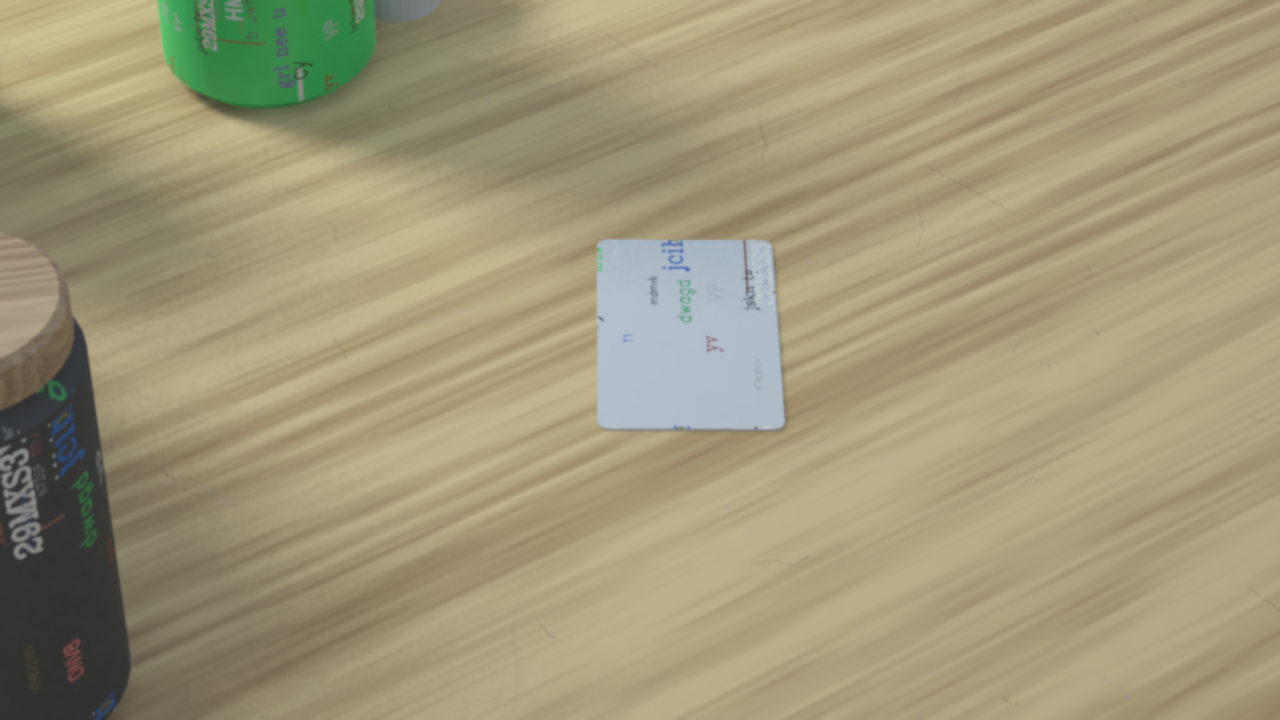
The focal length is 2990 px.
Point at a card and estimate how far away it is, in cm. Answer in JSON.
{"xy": [687, 336], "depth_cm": 89.1}
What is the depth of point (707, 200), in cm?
94.1
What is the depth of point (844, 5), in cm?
102.3
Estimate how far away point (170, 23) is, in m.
0.962
